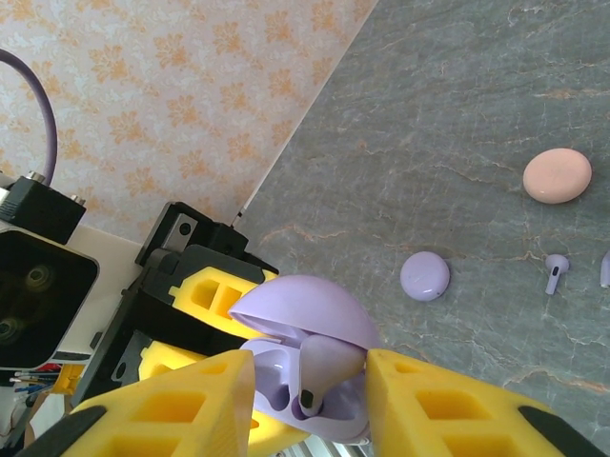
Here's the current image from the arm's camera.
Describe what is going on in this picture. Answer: Yellow gripper fingers are around an open lilac earbud case with a pale earbud inside it. On the surface nearby are a closed lilac round case, a pink round case and loose lilac earbuds. Black and white equipment with yellow parts stands on the left, in front of a patterned wall.
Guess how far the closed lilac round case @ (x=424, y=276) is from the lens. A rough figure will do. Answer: 360 mm
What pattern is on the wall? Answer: Orange flowers on a pale background
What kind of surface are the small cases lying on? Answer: They are lying on a grey, marble-look surface with thin veins.
